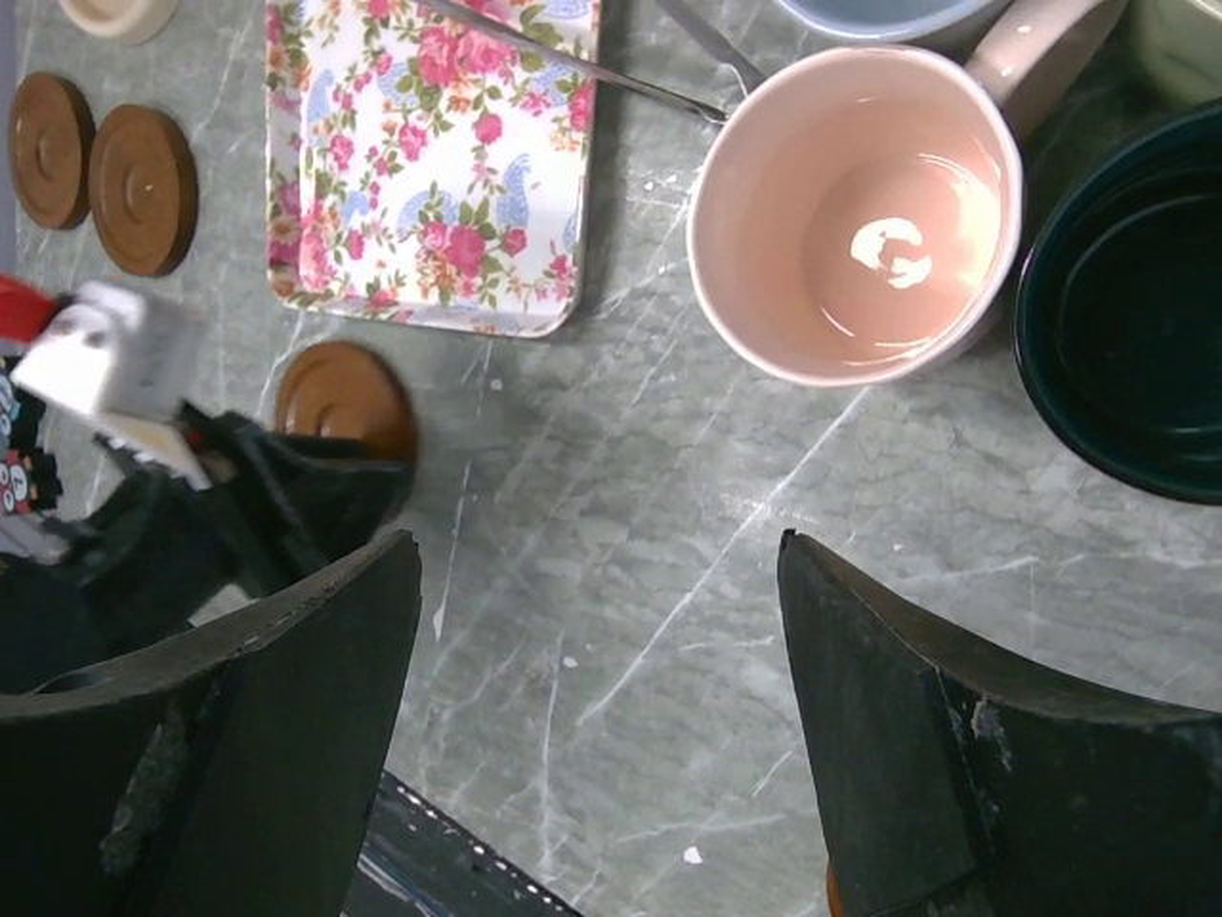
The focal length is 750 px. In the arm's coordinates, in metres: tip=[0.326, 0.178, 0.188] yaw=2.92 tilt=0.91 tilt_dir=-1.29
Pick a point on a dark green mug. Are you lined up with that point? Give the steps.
Dark green mug: pixel (1117, 316)
Where the gripper would land if lowered straight down: (841, 462)
Offset right in the picture: about 0.087 m
Offset up in the picture: about 0.054 m
Picture right, in the arm's axes = (cos(yaw), sin(yaw)) = (cos(2.92), sin(2.92)) = (-0.976, 0.220)
Picture up, in the arm's axes = (-sin(yaw), cos(yaw)) = (-0.220, -0.976)
Move = offset right * picture right + offset up * picture up = 0.087 * (-0.976, 0.220) + 0.054 * (-0.220, -0.976) = (-0.097, -0.034) m
Target = tip + move = (0.326, 0.178) + (-0.097, -0.034) = (0.229, 0.144) m
Distance to move = sqrt((-0.097)^2 + (-0.034)^2) = 0.103 m
Lined up (within 0.02 m)? 0.103 >= 0.02, so no
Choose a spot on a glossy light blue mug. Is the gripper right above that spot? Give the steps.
Glossy light blue mug: pixel (948, 27)
Where the gripper would land if lowered straight down: (841, 462)
Offset right in the picture: about 0.048 m
Offset up in the picture: about 0.116 m
Picture right, in the arm's axes = (cos(yaw), sin(yaw)) = (cos(2.92), sin(2.92)) = (-0.976, 0.220)
Picture up, in the arm's axes = (-sin(yaw), cos(yaw)) = (-0.220, -0.976)
Move = offset right * picture right + offset up * picture up = 0.048 * (-0.976, 0.220) + 0.116 * (-0.220, -0.976) = (-0.072, -0.103) m
Target = tip + move = (0.326, 0.178) + (-0.072, -0.103) = (0.254, 0.075) m
Distance to move = sqrt((-0.072)^2 + (-0.103)^2) = 0.126 m
Lined up (within 0.02 m)? 0.126 >= 0.02, so no
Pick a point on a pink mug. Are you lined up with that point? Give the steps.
Pink mug: pixel (854, 224)
Where the gripper would land if lowered straight down: (841, 462)
Offset right in the picture: about 0.005 m
Offset up in the picture: about 0.088 m
Picture right, in the arm's axes = (cos(yaw), sin(yaw)) = (cos(2.92), sin(2.92)) = (-0.976, 0.220)
Picture up, in the arm's axes = (-sin(yaw), cos(yaw)) = (-0.220, -0.976)
Move = offset right * picture right + offset up * picture up = 0.005 * (-0.976, 0.220) + 0.088 * (-0.220, -0.976) = (-0.024, -0.085) m
Target = tip + move = (0.326, 0.178) + (-0.024, -0.085) = (0.302, 0.093) m
Distance to move = sqrt((-0.024)^2 + (-0.085)^2) = 0.088 m
Lined up (within 0.02 m)? 0.088 >= 0.02, so no
